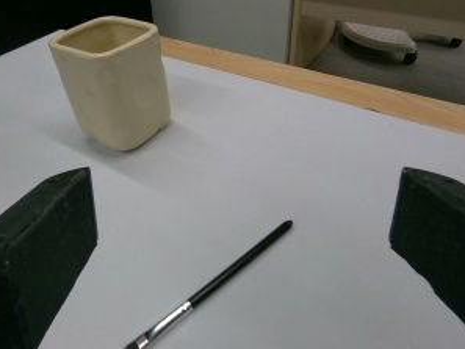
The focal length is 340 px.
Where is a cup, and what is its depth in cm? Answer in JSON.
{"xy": [110, 89], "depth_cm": 29.2}
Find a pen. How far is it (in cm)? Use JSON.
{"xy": [155, 329], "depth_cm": 21.4}
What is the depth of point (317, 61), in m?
1.746
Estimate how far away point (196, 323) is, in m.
0.216
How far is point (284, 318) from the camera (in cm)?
21.5
